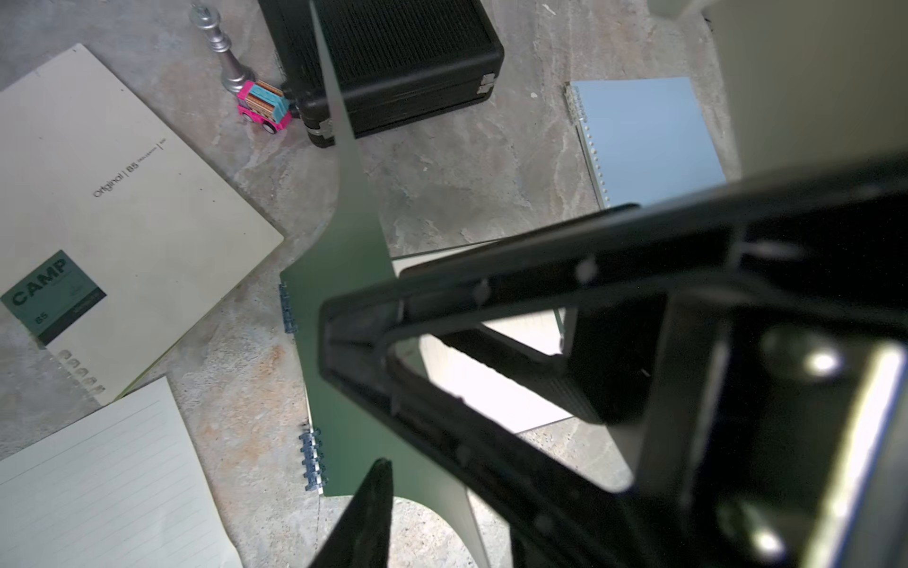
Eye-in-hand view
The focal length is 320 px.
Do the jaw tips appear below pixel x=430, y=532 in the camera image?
No.
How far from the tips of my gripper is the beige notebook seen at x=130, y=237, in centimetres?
35.6 cm.
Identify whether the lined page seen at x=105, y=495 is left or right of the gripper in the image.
Left.
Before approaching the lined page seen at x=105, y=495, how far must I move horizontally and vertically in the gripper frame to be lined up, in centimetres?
Left: 26.9 cm, down: 15.9 cm.
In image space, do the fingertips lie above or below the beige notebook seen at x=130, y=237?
Below.
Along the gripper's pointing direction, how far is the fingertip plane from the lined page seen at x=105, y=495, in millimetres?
92 mm.
